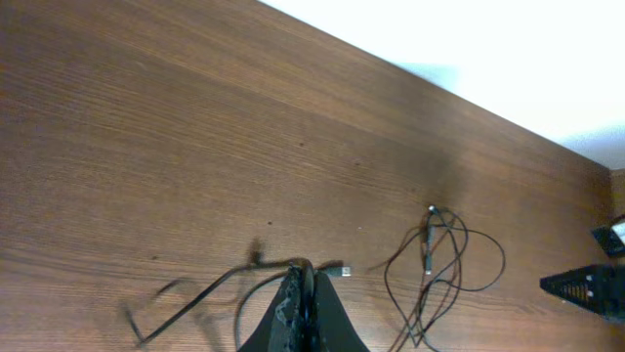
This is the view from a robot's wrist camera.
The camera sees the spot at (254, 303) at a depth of 16.2 in.
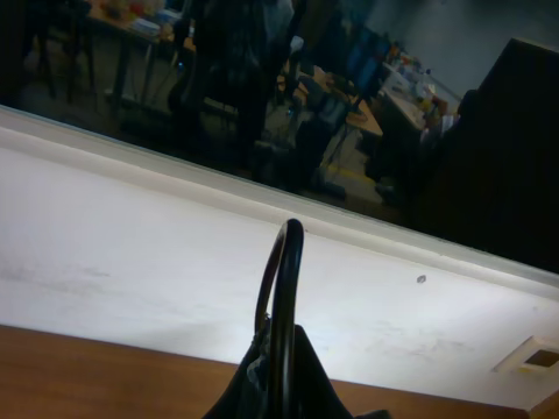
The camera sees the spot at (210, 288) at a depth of 25.5 in.
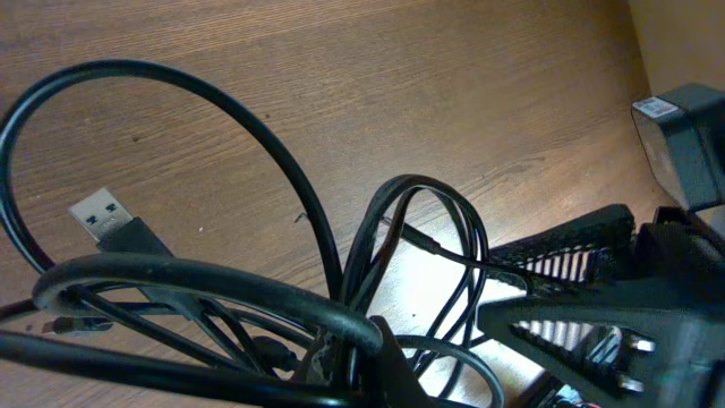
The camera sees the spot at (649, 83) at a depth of 29.0 in.
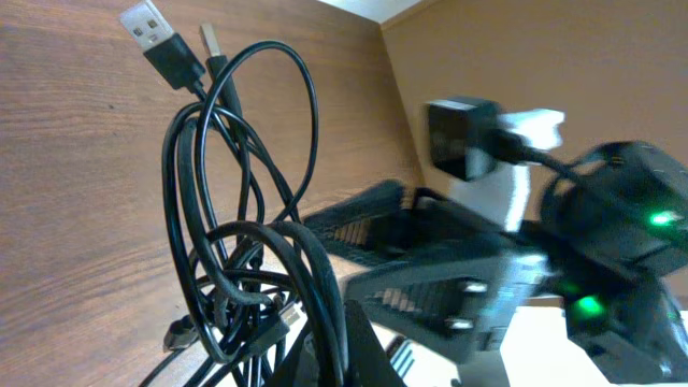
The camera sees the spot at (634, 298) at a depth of 8.0 in.
